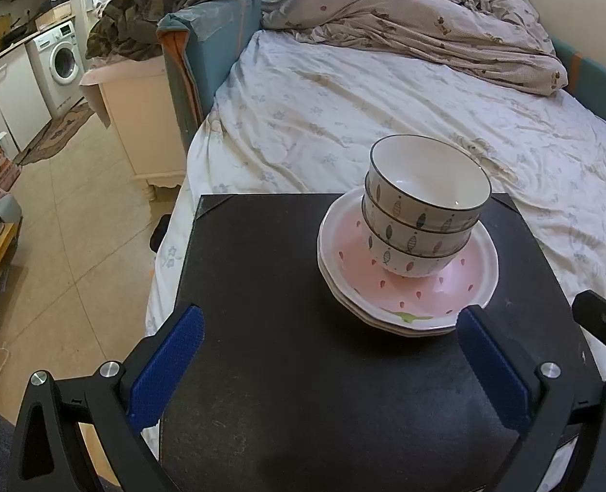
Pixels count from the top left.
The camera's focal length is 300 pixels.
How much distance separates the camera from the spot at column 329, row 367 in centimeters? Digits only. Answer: 26.2
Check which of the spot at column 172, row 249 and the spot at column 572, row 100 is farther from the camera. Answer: spot at column 572, row 100
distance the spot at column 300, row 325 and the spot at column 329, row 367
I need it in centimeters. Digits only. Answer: 5.1
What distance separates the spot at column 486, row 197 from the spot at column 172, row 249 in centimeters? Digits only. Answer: 34.8
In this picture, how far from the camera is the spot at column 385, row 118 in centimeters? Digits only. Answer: 53.3
